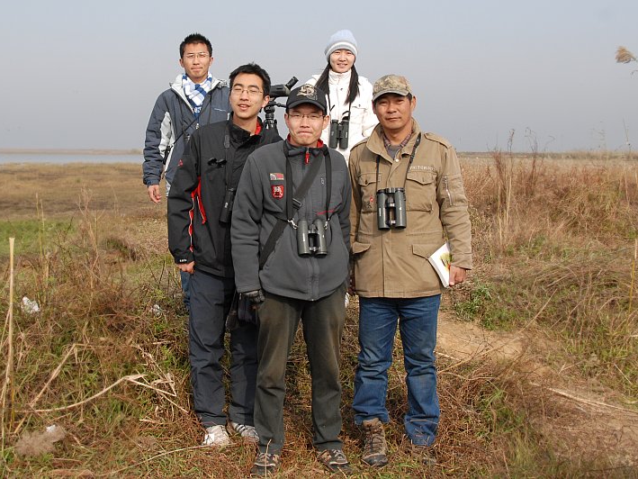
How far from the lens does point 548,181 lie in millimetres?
8887

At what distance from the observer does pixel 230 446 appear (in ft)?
11.3

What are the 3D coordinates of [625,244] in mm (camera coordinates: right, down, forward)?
(3584, 58, 7340)

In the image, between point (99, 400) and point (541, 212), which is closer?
point (99, 400)

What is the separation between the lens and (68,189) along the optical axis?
2236cm

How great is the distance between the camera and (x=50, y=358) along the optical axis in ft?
12.1

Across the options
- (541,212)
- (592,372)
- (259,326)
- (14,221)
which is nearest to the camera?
(259,326)

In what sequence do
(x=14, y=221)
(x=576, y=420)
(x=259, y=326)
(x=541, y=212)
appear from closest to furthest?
(x=259, y=326)
(x=576, y=420)
(x=541, y=212)
(x=14, y=221)

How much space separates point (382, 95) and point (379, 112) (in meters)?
0.09

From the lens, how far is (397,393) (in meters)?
4.02

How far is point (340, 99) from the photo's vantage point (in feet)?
14.6

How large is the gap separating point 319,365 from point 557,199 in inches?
248

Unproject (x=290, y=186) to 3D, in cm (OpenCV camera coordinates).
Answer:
(-14, -26, 310)

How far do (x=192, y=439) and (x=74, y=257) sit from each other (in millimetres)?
1557

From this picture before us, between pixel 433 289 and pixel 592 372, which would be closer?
pixel 433 289

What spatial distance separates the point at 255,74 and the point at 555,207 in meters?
6.05

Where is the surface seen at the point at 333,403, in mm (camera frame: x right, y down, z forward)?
(76, 867, 3302)

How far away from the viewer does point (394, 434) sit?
3.65m

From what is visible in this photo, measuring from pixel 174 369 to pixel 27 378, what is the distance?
84 centimetres

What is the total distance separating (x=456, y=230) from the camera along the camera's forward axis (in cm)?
331

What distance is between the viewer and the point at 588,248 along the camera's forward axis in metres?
6.89

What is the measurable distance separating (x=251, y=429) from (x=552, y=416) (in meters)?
1.85
